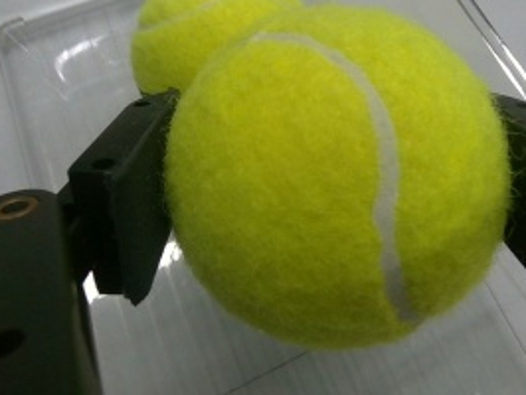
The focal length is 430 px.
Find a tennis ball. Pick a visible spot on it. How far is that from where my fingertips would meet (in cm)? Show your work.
Where the fingertips would meet: at (317, 139), depth ~ 10.8 cm
Tennis ball: at (337, 174), depth ~ 7.1 cm
Ahead = object depth - fingertip depth = 7.1 - 10.8 = -3.7 cm
Right of the fingertips ~ 0.2 cm
Down from the fingertips ~ 0.7 cm
Distance = sqrt(ahead**2 + right**2 + down**2) = sqrt((-3.7)**2 + 0.2**2 + 0.7**2) = 3.8 cm
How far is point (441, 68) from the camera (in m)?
0.079
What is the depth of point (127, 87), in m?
0.190
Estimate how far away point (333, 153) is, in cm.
7.1
